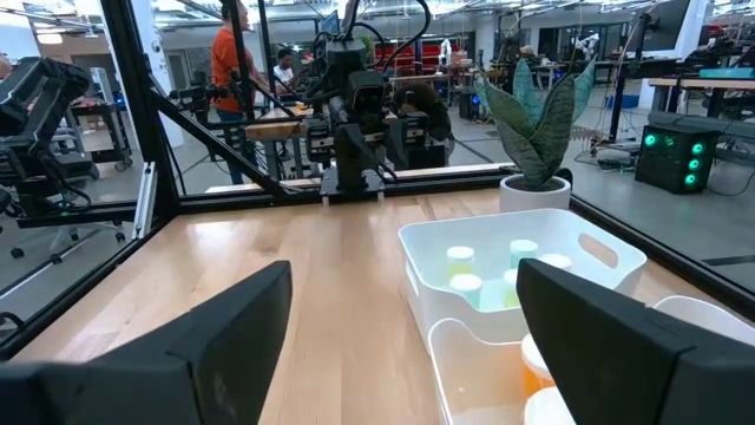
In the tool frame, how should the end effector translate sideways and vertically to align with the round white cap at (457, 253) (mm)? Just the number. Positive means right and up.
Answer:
(70, -118)
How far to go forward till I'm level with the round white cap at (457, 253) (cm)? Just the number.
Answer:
24.5
